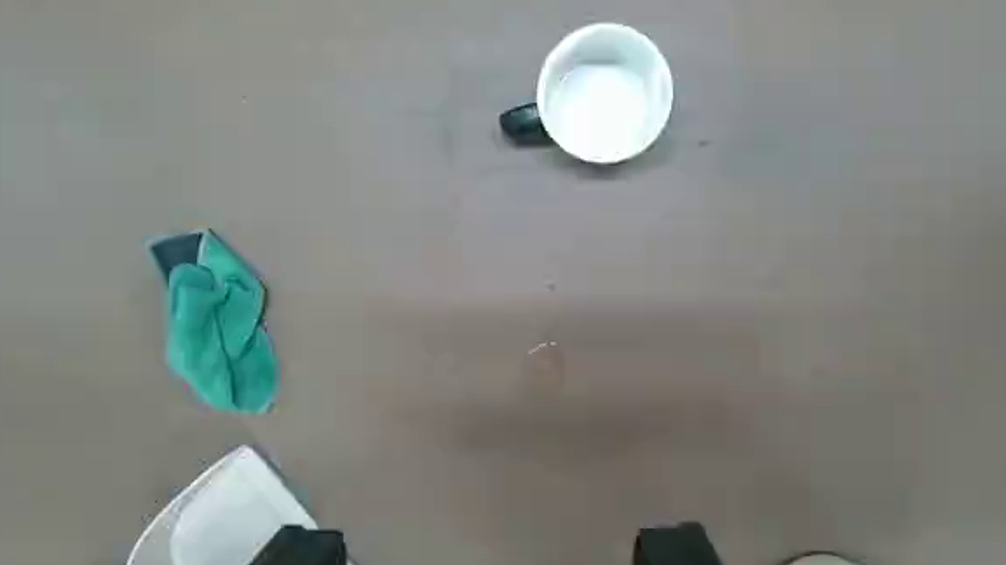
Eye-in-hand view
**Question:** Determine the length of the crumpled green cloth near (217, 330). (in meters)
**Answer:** 0.156 m

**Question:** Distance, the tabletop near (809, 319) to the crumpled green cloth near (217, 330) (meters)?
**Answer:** 0.506 m

